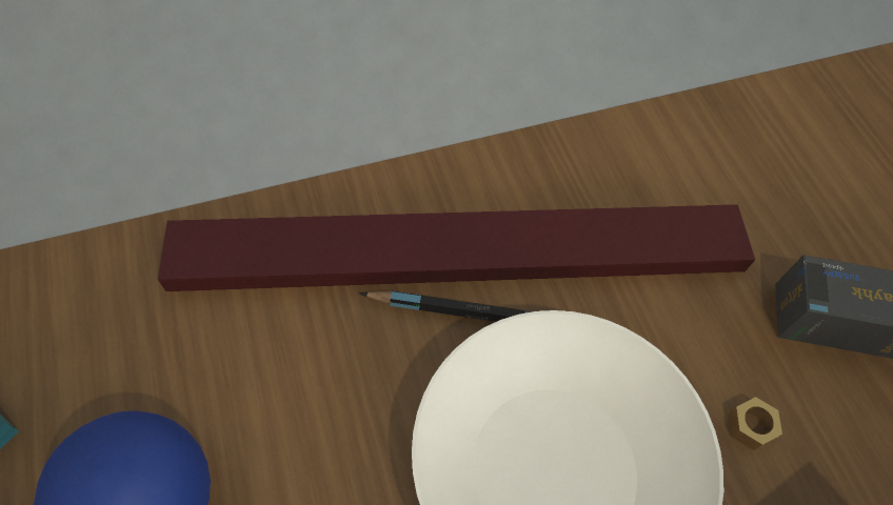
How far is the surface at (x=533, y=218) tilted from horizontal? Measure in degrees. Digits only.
0
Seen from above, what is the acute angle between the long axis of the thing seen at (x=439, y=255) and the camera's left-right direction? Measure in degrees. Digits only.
3
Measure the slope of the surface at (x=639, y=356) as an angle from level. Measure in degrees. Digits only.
58
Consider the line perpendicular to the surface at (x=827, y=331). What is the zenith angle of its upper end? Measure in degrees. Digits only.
90
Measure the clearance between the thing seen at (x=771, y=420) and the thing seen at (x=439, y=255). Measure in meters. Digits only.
0.071
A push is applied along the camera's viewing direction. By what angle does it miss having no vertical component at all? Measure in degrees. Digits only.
60
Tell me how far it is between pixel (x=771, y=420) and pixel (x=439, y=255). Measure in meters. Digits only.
0.173
